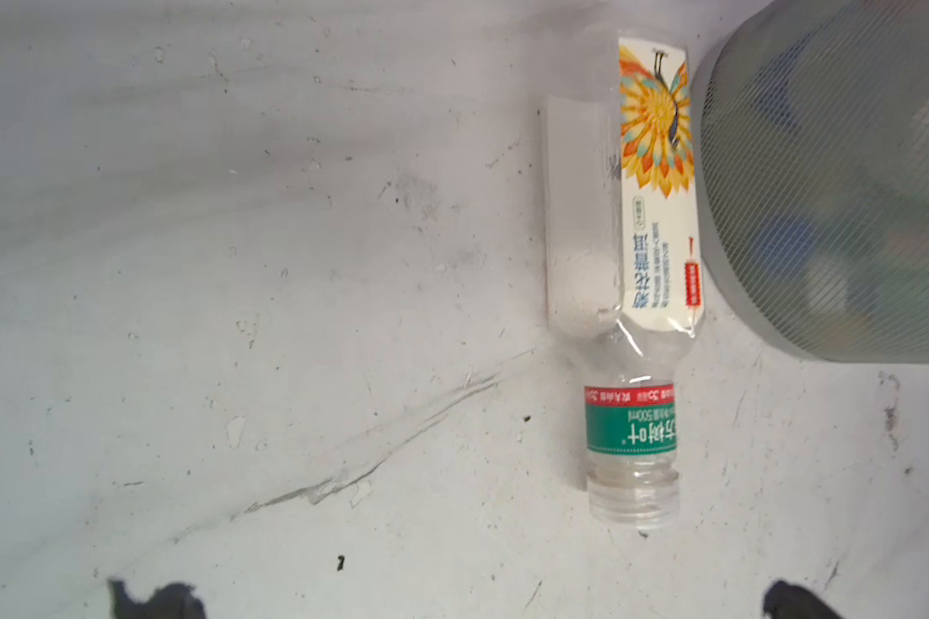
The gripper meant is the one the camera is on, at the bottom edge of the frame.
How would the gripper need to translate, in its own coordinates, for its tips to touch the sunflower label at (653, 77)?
6.9 cm right; 5.6 cm up; 19.3 cm forward
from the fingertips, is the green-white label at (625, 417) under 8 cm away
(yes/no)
No
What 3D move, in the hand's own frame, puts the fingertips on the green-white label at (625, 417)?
5.7 cm right; 6.5 cm down; 13.2 cm forward
